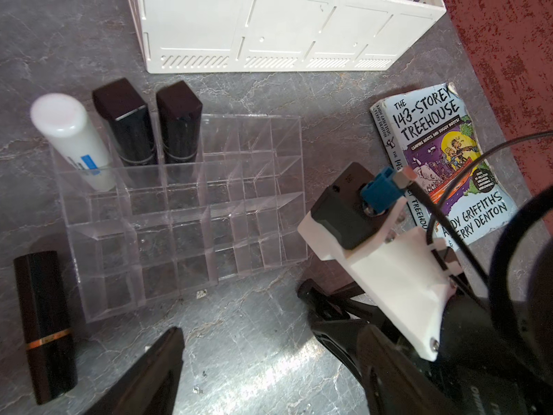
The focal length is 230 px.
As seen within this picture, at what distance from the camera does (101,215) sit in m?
0.169

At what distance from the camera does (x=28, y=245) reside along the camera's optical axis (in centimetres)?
15.0

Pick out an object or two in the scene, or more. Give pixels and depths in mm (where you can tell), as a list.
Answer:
- loose black lipstick (43, 323): 132 mm
- clear organizer (193, 222)
- white lipstick (71, 139): 96 mm

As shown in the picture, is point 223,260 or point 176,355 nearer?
point 176,355

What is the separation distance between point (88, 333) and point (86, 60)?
19.9 cm

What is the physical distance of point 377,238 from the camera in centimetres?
12.0

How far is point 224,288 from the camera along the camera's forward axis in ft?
0.629

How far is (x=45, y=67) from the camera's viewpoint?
6.92 inches

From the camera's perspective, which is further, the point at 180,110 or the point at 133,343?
the point at 133,343

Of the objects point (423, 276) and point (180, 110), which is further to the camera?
point (423, 276)

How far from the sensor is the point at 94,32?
196mm

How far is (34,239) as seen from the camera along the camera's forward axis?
15.1 centimetres

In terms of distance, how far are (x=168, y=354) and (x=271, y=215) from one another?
0.499 feet

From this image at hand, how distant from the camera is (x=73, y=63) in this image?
184 mm

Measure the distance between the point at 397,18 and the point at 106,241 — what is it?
34.3 centimetres

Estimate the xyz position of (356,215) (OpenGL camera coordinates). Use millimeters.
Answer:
(41, -4, -122)

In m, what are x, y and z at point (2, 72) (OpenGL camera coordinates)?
(-0.200, 0.092, -0.164)

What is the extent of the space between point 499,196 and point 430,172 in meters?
0.107
